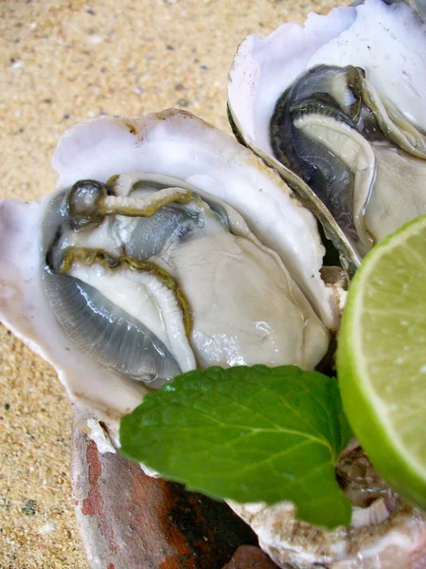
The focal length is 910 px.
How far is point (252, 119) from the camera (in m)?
0.232
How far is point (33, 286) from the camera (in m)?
0.202
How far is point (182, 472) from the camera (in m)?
0.162
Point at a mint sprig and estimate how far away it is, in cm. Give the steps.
Pixel: (247, 437)
Edges: (124, 416), (338, 454)
Size in pixels = sqrt((338 - 124)**2 + (454 - 416)**2) = 217 px
Actual size ~ 4.1 cm
Depth = focal length * actual size / size in pixels = 910 * 4.1 / 217 = 17.2 cm
